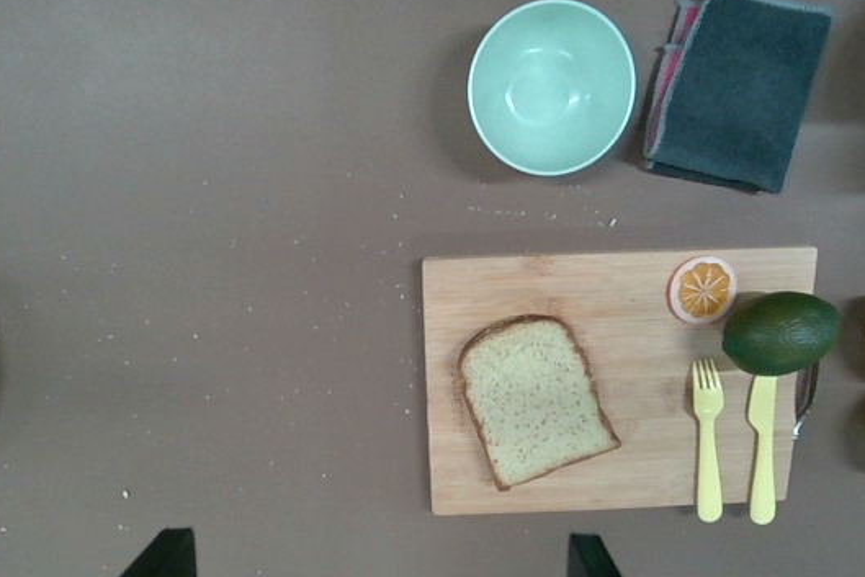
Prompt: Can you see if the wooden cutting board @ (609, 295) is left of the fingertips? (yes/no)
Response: No.

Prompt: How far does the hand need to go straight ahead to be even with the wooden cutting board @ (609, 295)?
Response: About 14.6 in along the axis.

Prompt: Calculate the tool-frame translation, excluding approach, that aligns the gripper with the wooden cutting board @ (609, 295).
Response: It's 6.5 in right and 1.4 in up in the gripper's frame.

